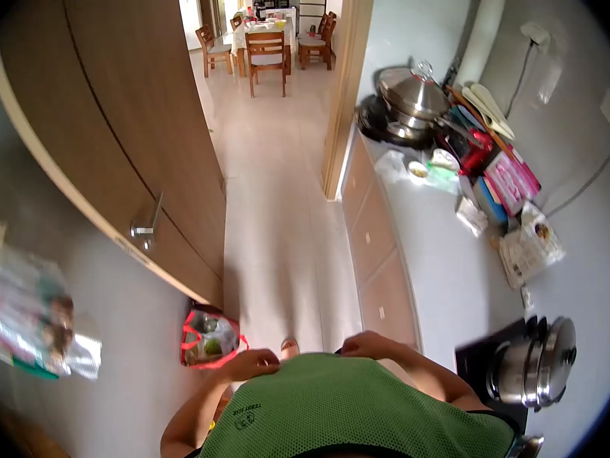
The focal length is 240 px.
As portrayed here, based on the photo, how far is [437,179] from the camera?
0.868 metres

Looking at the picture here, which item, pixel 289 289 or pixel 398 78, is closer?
pixel 398 78

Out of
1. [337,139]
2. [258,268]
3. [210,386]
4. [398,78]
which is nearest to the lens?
[210,386]

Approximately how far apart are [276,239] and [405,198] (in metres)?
0.967

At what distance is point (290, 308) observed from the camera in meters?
1.365

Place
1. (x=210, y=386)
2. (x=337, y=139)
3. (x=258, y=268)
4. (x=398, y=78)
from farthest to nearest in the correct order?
(x=258, y=268) → (x=337, y=139) → (x=398, y=78) → (x=210, y=386)

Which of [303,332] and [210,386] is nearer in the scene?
[210,386]

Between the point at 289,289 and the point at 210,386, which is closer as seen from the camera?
the point at 210,386

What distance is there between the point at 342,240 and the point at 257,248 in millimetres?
587

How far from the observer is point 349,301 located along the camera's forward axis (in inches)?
56.00

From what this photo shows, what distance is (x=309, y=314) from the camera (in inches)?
53.46

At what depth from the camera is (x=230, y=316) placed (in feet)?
4.331

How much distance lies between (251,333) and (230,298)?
25.6cm

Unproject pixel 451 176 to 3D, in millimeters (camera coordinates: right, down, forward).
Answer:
(657, -225, 889)

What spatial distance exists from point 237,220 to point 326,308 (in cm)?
86.3

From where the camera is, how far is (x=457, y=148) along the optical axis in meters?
0.977

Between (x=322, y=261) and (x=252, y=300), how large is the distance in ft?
1.670

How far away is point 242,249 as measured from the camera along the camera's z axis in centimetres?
150.8

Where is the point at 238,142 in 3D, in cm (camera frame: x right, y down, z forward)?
(-62.3, -81.1, 205.0)

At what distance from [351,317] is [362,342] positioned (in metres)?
0.982

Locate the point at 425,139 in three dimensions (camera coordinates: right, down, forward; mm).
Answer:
(571, -414, 945)

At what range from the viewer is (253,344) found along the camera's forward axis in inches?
47.92

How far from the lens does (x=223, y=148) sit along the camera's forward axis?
2.001 meters
